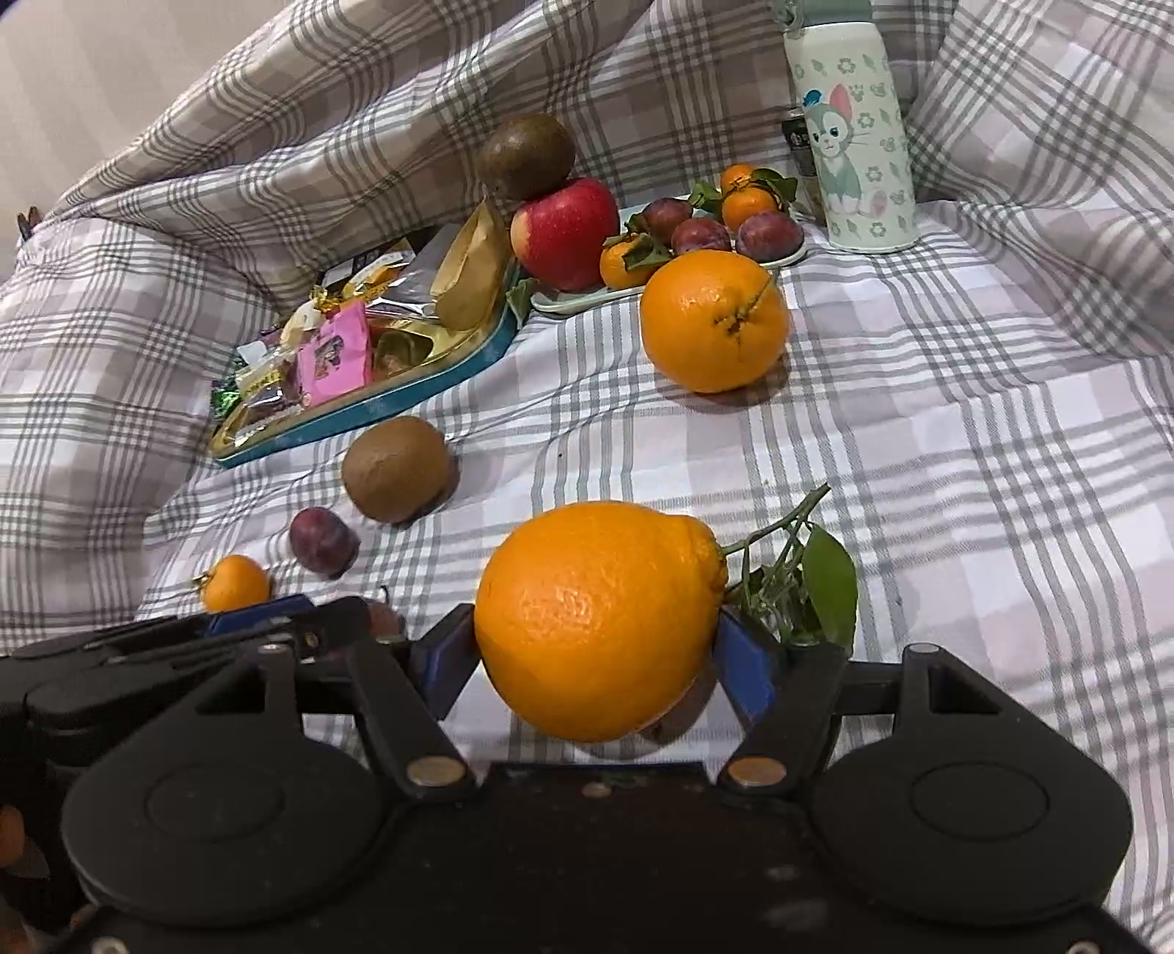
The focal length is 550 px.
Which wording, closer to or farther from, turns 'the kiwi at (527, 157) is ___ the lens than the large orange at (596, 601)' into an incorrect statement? closer to
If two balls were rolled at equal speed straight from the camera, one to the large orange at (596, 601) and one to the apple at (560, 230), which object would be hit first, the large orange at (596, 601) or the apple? the large orange
